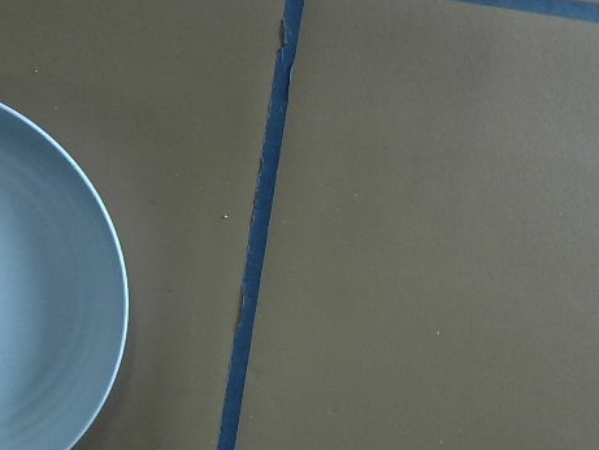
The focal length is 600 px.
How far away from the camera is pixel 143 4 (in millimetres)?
318

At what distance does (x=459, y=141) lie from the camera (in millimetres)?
337

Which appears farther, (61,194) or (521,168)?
(521,168)

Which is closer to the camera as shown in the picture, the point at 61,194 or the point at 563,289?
the point at 61,194

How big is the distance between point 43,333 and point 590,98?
13.00 inches

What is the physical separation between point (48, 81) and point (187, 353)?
0.558 feet

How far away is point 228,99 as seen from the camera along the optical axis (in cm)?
32.7

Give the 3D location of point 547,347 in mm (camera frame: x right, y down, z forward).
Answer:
(142, 70, 354)

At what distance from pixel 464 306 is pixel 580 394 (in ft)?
0.282

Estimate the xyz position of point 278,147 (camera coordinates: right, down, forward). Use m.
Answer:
(-0.012, -0.043, 0.332)

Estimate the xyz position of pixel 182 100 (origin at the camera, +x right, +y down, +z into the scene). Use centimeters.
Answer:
(-6.4, -6.8, 32.5)

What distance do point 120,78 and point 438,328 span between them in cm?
22.7

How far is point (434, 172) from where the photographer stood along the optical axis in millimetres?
338

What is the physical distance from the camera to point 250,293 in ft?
1.118

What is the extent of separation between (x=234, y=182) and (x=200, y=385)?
11.8 centimetres

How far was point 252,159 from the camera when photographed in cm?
33.1

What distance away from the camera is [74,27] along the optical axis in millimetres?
317

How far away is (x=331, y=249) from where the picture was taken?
1.116 ft

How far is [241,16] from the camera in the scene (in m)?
0.322

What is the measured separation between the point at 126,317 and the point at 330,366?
0.118 metres

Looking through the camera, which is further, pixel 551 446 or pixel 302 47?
pixel 551 446
